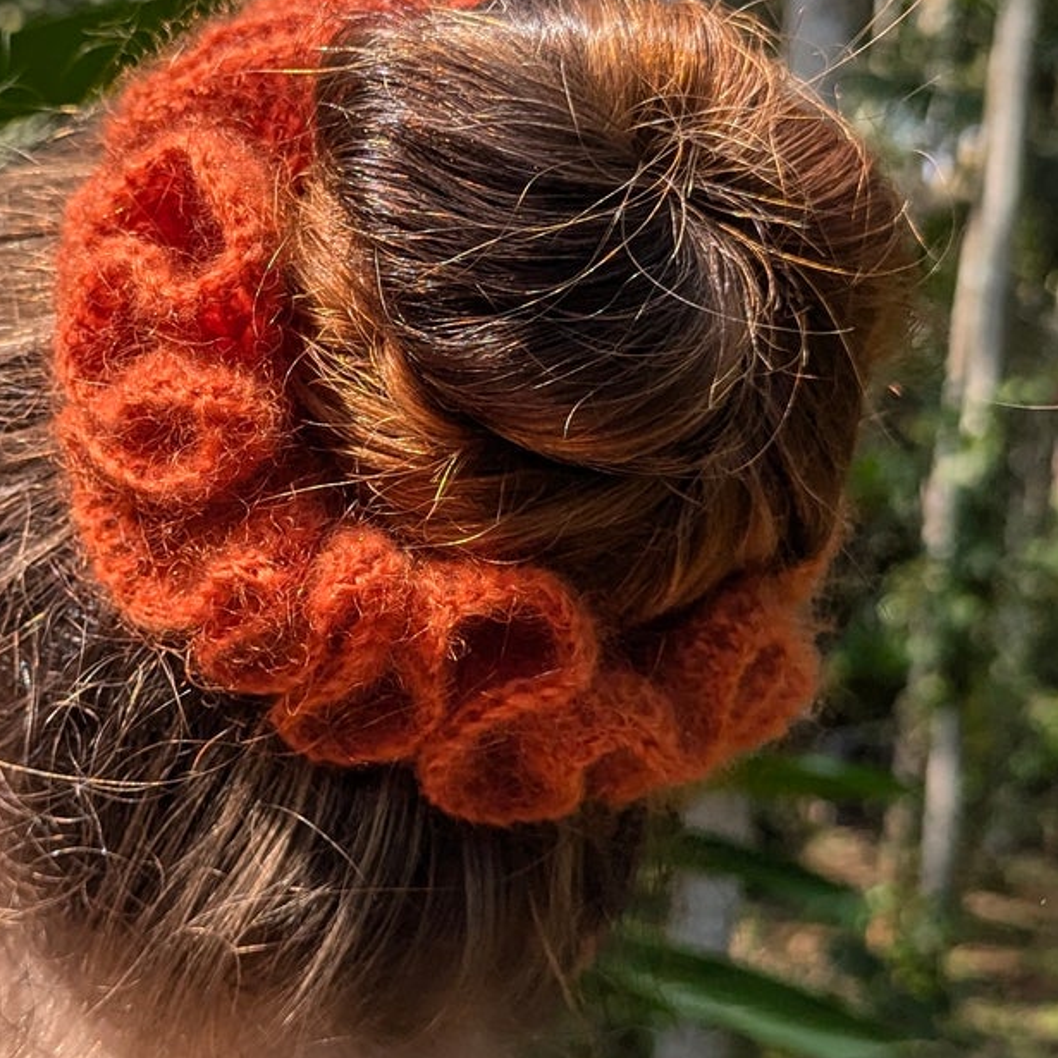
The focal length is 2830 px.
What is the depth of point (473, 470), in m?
0.430
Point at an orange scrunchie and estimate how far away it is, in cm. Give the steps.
Position in the image: (281, 513)
Opposite edges: (104, 136), (611, 804)
Apparent size = sqrt((611 - 104)**2 + (804 - 136)**2) = 839 px
True size ~ 12.8 cm
Depth = focal length * true size / apparent size = 2830 * 12.8 / 839 = 43.2 cm
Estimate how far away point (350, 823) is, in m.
0.446
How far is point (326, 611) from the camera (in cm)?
42.1
